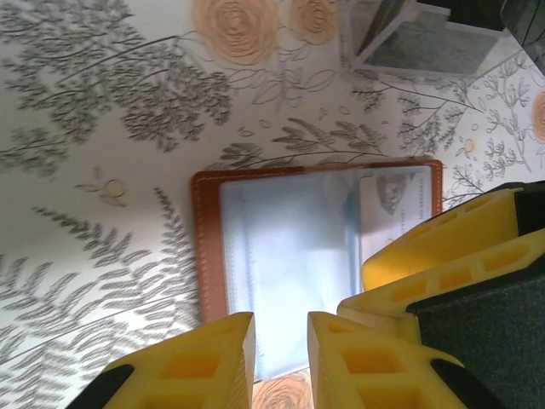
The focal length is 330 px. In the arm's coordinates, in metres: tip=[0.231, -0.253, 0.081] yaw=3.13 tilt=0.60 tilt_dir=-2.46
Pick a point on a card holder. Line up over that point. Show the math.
Card holder: pixel (255, 247)
Spot straight below the gripper: (214, 271)
Gap right in the picture ≈ 0.021 m
Gap up in the picture ≈ 0.009 m
Picture right, in the arm's axes = (cos(yaw), sin(yaw)) = (cos(3.13), sin(3.13)) = (-1.000, 0.012)
Picture up, in the arm's axes = (-sin(yaw), cos(yaw)) = (-0.012, -1.000)
Move = gap right × picture right + gap up × picture up = 0.021 × (-1.000, 0.012) + 0.009 × (-0.012, -1.000) = (-0.021, -0.009) m
New position = tip + move = (0.231, -0.253) + (-0.021, -0.009) = (0.210, -0.262) m
Length of the move = √((-0.021)² + (-0.009)²) = 0.023 m
Lined up to begin with (within 0.02 m)? 0.023 ≥ 0.02, so no
